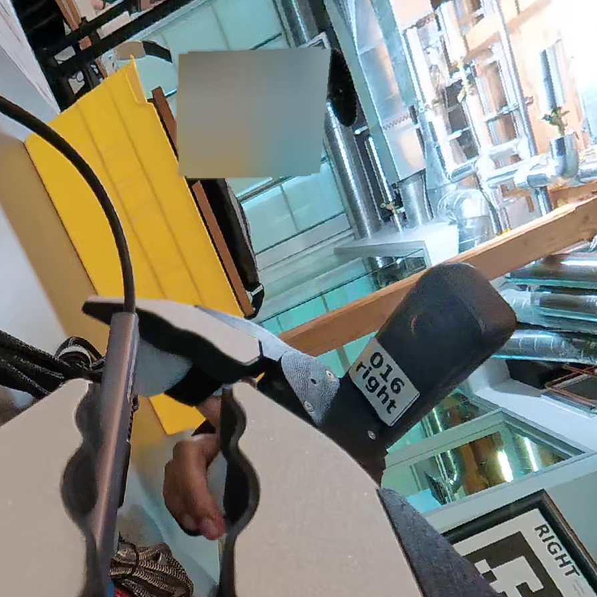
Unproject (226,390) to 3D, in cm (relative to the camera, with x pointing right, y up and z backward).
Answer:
(-1.7, -2.2, -12.0)

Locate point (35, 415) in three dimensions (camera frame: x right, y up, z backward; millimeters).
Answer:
(-54, -24, -99)

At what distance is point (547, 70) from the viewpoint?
10.449ft

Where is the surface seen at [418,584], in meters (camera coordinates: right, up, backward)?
(0.016, -0.040, -0.073)

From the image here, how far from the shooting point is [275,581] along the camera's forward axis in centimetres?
6.9

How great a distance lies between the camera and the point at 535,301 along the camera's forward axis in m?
3.599

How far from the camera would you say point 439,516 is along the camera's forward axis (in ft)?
10.497

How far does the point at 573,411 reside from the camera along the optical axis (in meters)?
4.005

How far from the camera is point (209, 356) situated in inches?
10.18

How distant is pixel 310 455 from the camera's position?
99mm

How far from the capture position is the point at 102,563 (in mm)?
105

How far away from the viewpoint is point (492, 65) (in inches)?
200.78
